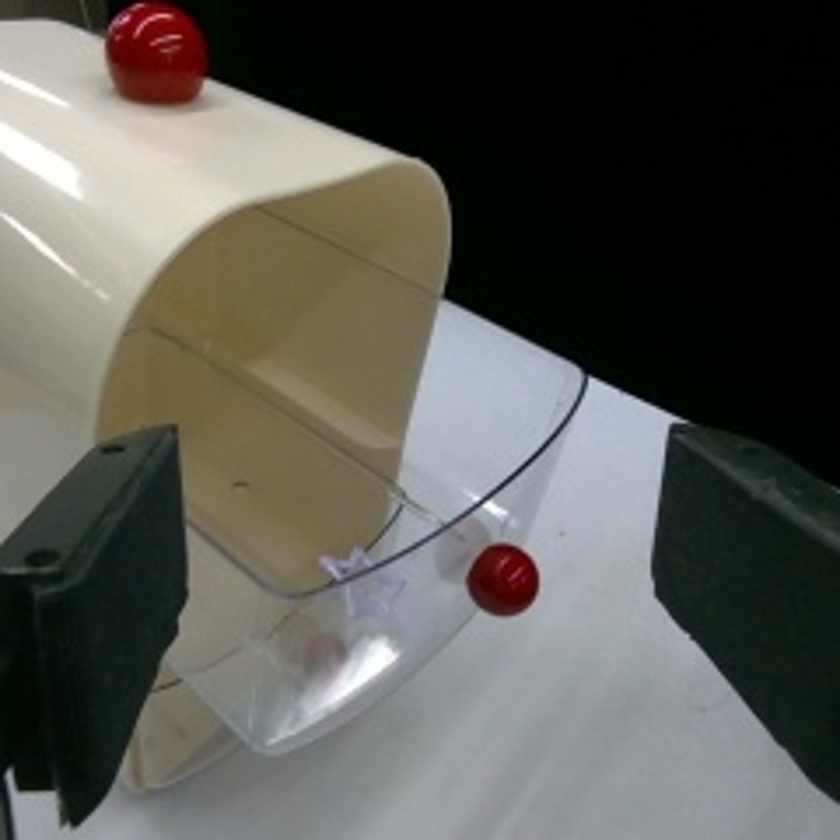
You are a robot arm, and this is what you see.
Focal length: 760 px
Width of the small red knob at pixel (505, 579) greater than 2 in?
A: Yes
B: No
B
